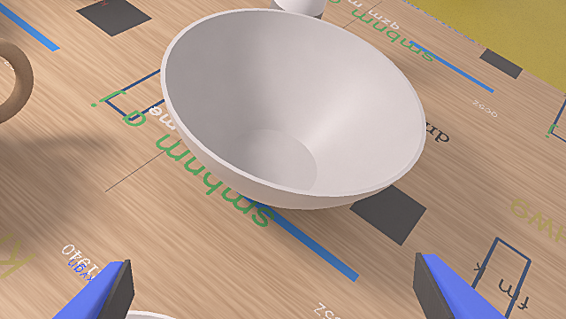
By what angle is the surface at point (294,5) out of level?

90 degrees

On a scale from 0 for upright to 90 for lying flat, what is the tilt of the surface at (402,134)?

25 degrees

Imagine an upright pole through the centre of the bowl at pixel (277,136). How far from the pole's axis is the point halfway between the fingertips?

0.167 meters

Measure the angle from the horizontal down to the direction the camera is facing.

46 degrees

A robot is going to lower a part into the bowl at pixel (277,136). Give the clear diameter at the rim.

0.166 meters

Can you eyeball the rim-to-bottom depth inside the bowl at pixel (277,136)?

0.073 meters

